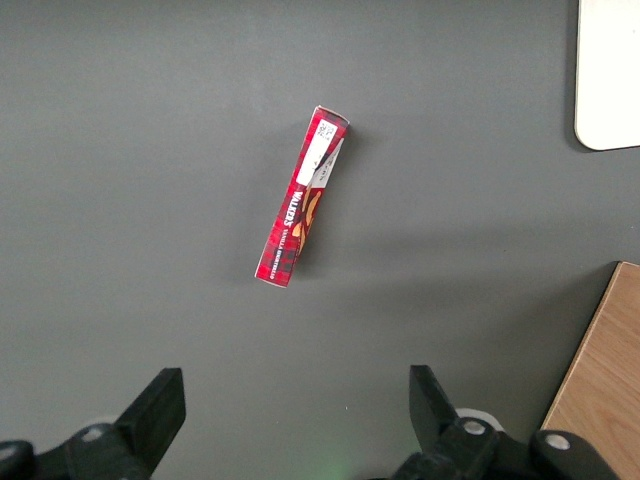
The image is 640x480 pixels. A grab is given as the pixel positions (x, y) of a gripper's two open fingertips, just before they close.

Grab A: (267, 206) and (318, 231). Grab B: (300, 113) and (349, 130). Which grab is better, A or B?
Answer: A

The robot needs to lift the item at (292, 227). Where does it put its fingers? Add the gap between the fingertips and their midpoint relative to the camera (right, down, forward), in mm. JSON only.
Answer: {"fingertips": [[279, 190], [314, 204]], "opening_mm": 44, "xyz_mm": [-31, -56, 459]}

